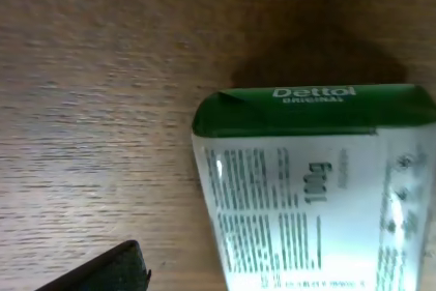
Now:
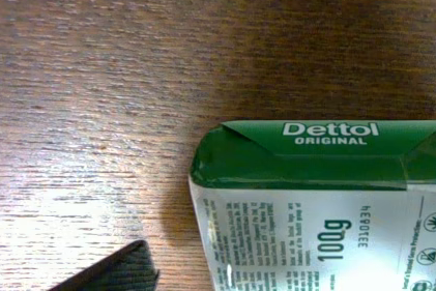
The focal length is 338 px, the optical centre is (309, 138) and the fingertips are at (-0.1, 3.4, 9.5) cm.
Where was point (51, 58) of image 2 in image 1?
[63, 36]
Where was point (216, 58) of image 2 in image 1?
[212, 33]
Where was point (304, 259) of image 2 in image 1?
[293, 201]
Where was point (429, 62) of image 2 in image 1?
[398, 33]
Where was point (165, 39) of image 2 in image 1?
[165, 17]
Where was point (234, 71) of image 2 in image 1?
[228, 45]
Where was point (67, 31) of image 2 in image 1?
[79, 11]
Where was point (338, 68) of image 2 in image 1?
[319, 41]
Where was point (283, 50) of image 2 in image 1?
[270, 24]
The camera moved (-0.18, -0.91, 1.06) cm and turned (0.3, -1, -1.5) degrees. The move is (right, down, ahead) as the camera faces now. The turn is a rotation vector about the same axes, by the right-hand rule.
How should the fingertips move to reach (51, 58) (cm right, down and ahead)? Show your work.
Same point in image 1: (63, 36)
Lens distortion: small
Corrected for the turn = (63, 36) rotated by (-0.3, 1, 1.5) degrees = (75, 33)
Disparity in y = 33 - 58 = -25 px
Pixels from centre = 33 - 138 = -105 px
Depth = (focal length * move down - pixels from centre * move ahead) / disparity = (338 * (-0.91) - (-105) * 1.06) / (-25) = (-307.58 - (-111.3)) / (-25) = -196.28 / (-25) = 7.9 cm
Right of the camera = (x - centre x) * depth / focal length = (51 - 309) * 7.9 / 338 = -6.0 cm
Down from the camera = (y - centre y) * depth / focal length = (58 - 138) * 7.9 / 338 = -1.9 cm
Offset = (right, down, depth) - fingertips = (-6.0, -1.9, 7.9) - (-0.1, 3.4, 9.5) = (-5.9, -5.3, -1.6) cm
Between the fingers? no
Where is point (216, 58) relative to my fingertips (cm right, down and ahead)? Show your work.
Same point in image 1: (212, 33)
Lens distortion: small
Corrected for the turn = (212, 33) rotated by (-0.3, 1, 1.5) degrees = (221, 33)
Disparity in y = 33 - 58 = -25 px
Pixels from centre = 33 - 138 = -105 px
Depth = (focal length * move down - pixels from centre * move ahead) / disparity = (338 * (-0.91) - (-105) * 1.06) / (-25) = (-307.58 - (-111.3)) / (-25) = -196.28 / (-25) = 7.9 cm
Right of the camera = (x - centre x) * depth / focal length = (216 - 309) * 7.9 / 338 = -2.2 cm
Down from the camera = (y - centre y) * depth / focal length = (58 - 138) * 7.9 / 338 = -1.9 cm
Offset = (right, down, depth) - fingertips = (-2.2, -1.9, 7.9) - (-0.1, 3.4, 9.5) = (-2.1, -5.3, -1.6) cm
Between the fingers? no
